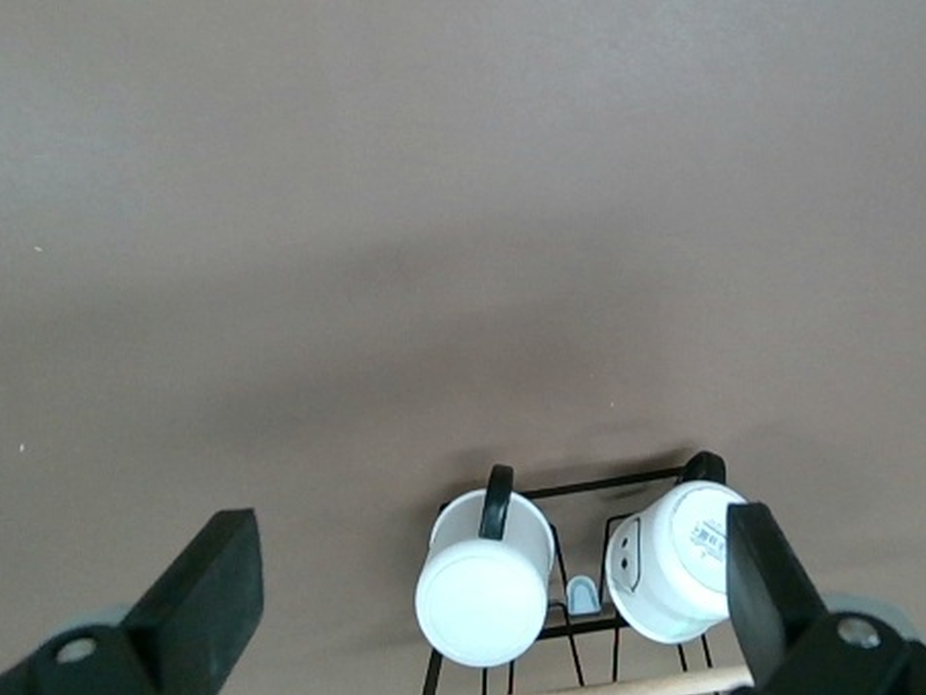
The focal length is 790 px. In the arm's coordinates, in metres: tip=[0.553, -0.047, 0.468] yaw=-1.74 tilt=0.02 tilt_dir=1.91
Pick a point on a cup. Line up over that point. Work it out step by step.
Cup: pixel (481, 595)
Spot straight below the gripper: (540, 232)
Gap right in the picture ≈ -0.040 m
Gap up in the picture ≈ -0.225 m
Picture right, in the arm's axes = (cos(yaw), sin(yaw)) = (cos(-1.74), sin(-1.74)) = (-0.168, -0.986)
Picture up, in the arm's axes = (-sin(yaw), cos(yaw)) = (0.986, -0.168)
Move = gap right * picture right + gap up * picture up = -0.040 * (-0.168, -0.986) + (-0.225) * (0.986, -0.168) = (-0.215, 0.077) m
Target = tip + move = (0.553, -0.047) + (-0.215, 0.077) = (0.338, 0.030) m
Length of the move = sqrt((-0.215)^2 + 0.077^2) = 0.228 m
Lined up to begin with (within 0.02 m)? 0.228 >= 0.02, so no
